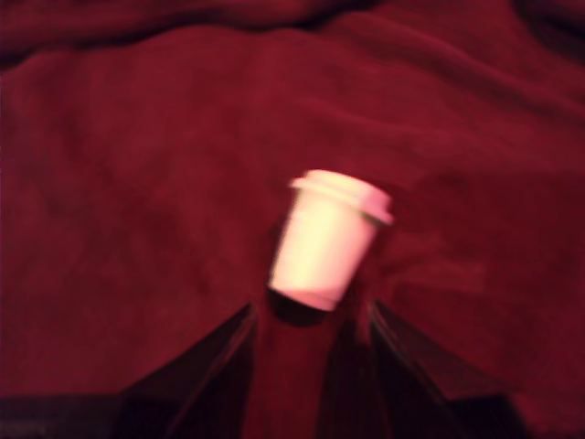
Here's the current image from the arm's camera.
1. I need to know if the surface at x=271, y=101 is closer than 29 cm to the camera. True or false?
true
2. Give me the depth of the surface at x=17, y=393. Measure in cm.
13.0 cm
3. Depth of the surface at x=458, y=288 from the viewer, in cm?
15.7 cm
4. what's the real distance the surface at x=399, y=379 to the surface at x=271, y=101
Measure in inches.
5.5 in
